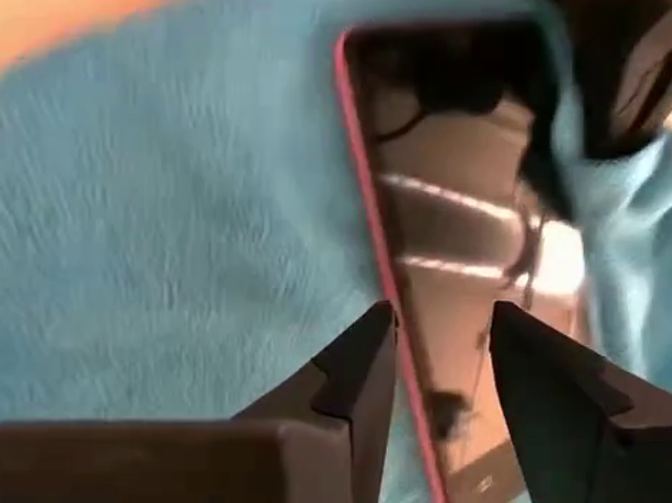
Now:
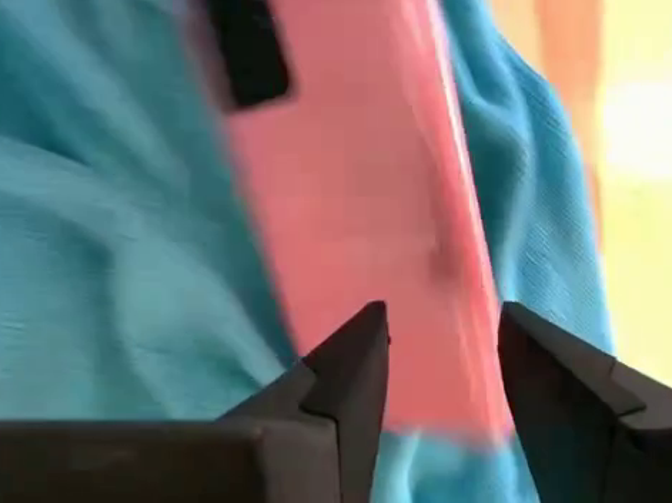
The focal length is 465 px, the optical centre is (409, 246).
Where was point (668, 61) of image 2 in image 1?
out of view
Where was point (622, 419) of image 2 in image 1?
on the gripper
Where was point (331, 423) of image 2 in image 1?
on the gripper
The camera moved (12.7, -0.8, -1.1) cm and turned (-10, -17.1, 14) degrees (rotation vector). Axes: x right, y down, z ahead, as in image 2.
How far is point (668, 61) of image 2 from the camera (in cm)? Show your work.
Match in image 1: out of view, so can't triangulate
Depth ≈ 19.8 cm
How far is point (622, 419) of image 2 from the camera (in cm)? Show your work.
Match in image 1: it moves with the camera, so can't triangulate
Depth ≈ 5.8 cm
